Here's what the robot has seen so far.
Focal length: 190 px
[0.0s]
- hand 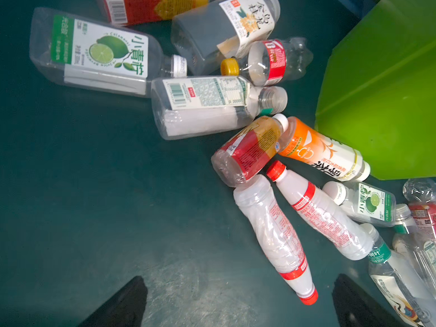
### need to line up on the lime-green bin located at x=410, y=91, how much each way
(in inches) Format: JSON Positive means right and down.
{"right_in": 8.4, "down_in": -2.7}

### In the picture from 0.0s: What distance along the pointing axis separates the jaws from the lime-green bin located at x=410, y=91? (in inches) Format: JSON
{"estimate_in": 7.3}

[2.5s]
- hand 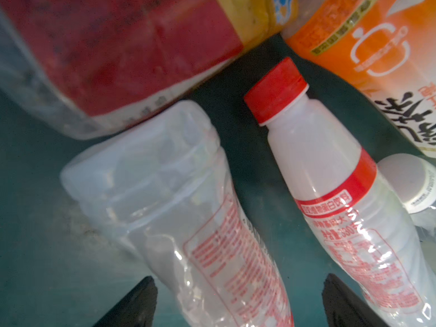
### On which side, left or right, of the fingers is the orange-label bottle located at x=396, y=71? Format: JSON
{"estimate": "right"}

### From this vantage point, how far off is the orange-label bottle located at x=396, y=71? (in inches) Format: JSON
{"estimate_in": 3.3}

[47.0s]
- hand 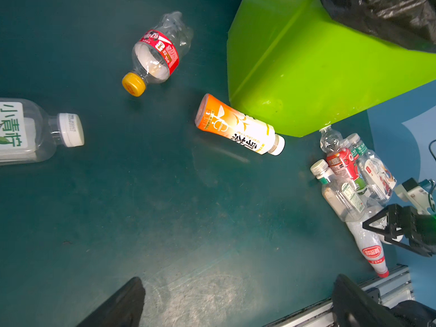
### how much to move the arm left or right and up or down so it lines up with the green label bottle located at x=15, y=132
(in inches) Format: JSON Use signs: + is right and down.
{"right_in": -9.8, "down_in": -1.2}

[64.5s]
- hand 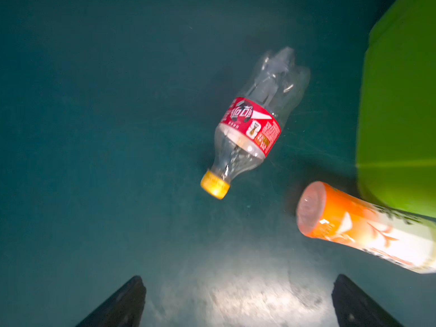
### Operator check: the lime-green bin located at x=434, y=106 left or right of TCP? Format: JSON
{"estimate": "right"}

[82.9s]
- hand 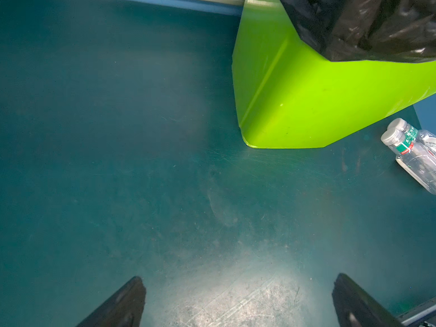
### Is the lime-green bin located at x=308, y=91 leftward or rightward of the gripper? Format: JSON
{"estimate": "right"}

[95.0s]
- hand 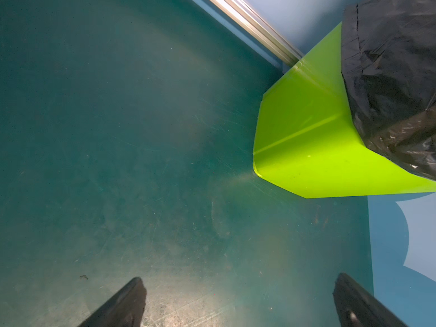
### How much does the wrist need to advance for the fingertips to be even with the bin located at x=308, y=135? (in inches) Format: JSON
{"estimate_in": 9.4}

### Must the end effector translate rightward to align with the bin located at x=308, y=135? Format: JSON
{"estimate": true}

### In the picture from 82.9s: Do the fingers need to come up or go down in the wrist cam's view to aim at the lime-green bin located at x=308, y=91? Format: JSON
{"estimate": "up"}

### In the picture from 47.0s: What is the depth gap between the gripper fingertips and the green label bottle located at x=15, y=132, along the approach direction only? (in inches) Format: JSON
{"estimate_in": 5.9}

